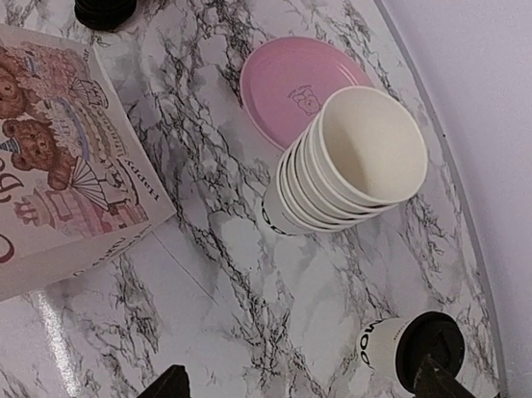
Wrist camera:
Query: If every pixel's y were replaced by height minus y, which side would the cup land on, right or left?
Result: right
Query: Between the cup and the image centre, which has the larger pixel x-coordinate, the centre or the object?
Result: the object
